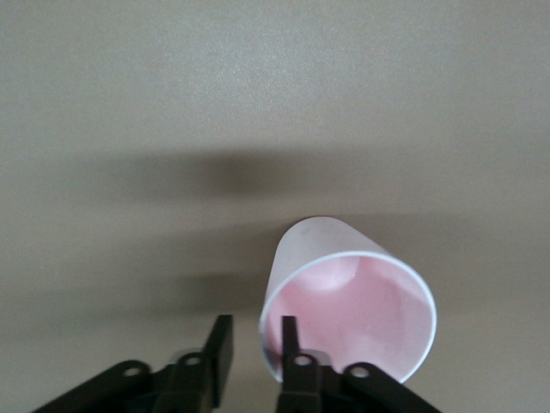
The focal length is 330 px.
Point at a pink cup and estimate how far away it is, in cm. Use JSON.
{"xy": [363, 307], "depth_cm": 19.5}
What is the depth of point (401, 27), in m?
0.188
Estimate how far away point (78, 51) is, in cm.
17.8
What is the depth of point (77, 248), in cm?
20.6
